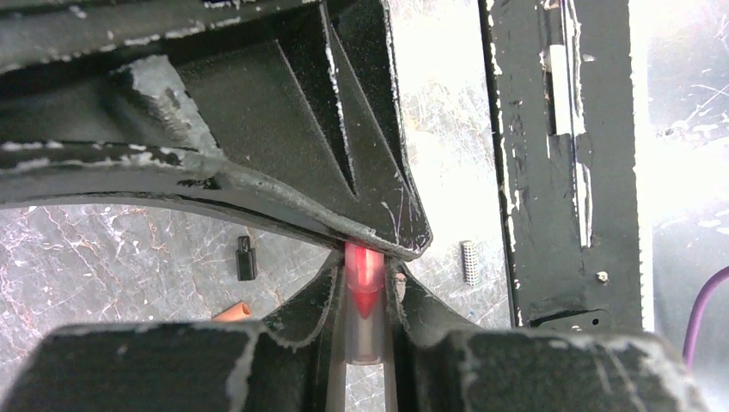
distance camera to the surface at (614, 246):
0.319 m
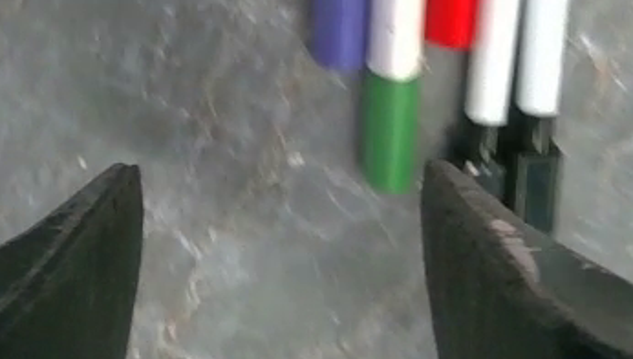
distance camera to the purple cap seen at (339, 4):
0.178 m
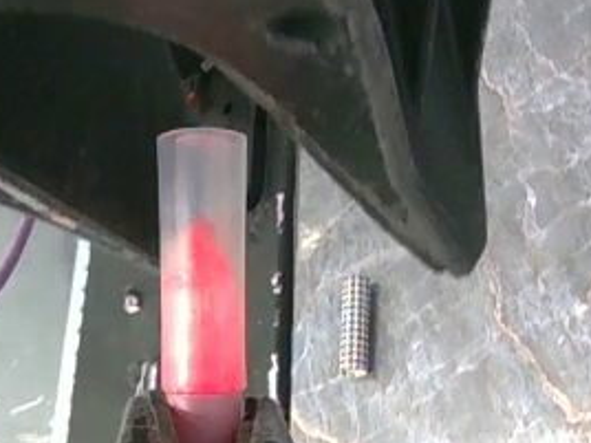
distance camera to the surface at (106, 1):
0.074 m
